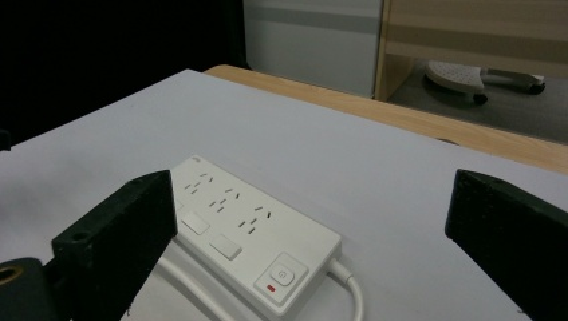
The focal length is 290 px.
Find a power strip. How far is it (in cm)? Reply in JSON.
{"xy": [267, 249], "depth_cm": 24.9}
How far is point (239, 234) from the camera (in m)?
0.264
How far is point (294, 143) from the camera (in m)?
0.407
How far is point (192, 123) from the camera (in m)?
0.474
